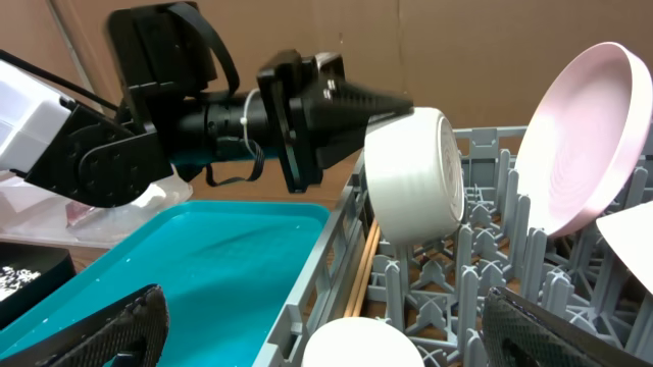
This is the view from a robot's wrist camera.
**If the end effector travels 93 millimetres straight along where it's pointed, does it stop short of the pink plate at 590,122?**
yes

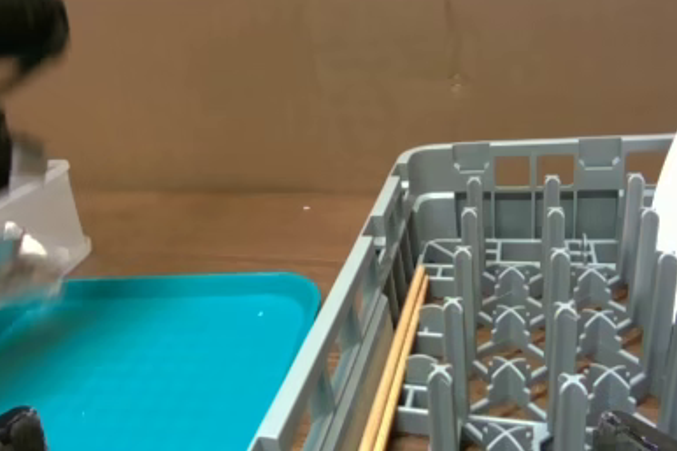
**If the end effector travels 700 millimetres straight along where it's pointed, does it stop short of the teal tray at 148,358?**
no

